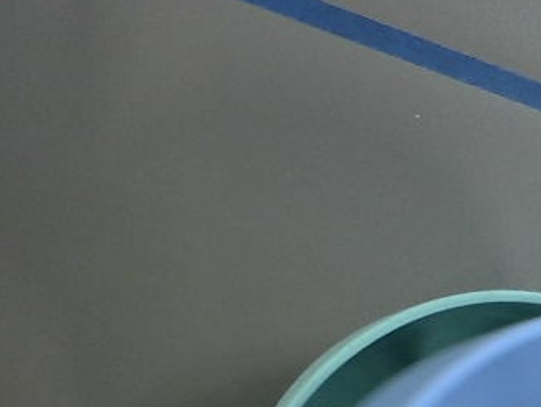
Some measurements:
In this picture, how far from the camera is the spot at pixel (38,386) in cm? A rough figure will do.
~25 centimeters.

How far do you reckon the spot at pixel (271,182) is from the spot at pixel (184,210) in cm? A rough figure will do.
~3 centimeters.

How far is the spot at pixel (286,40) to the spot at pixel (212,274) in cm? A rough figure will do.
~9 centimeters.

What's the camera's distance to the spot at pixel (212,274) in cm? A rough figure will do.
~26 centimeters.

